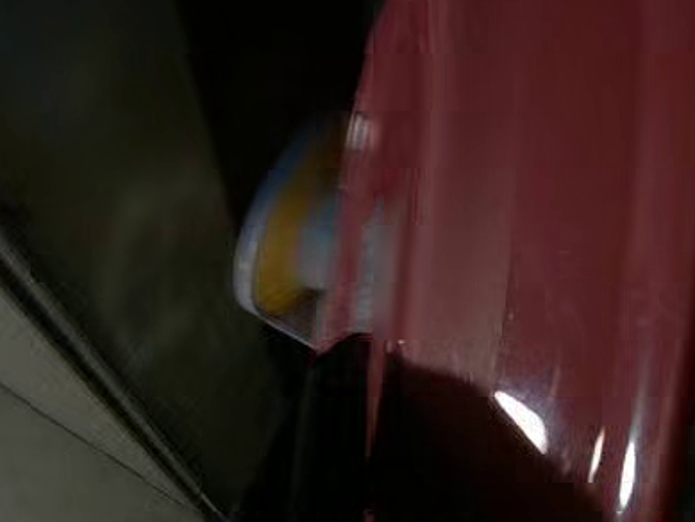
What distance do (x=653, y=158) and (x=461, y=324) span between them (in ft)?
0.12

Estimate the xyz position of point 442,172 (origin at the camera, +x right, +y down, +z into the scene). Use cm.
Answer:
(1.5, -1.4, 11.2)

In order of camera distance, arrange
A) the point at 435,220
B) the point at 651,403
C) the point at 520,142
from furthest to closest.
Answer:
1. the point at 435,220
2. the point at 520,142
3. the point at 651,403

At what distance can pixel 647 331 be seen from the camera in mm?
62

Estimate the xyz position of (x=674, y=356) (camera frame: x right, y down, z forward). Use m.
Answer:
(0.028, 0.008, 0.060)

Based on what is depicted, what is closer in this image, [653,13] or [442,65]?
[653,13]

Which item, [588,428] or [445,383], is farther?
[445,383]

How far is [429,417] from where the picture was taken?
0.09 metres

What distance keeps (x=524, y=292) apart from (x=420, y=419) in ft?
0.09

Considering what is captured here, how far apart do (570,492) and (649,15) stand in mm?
44

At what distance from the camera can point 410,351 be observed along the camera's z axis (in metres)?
0.11

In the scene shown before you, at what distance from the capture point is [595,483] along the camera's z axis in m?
0.06

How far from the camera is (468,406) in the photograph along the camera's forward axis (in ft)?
0.27

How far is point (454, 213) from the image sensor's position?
104 mm

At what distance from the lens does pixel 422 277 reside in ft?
0.36

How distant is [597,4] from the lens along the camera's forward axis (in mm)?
74

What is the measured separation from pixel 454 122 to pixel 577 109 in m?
0.04
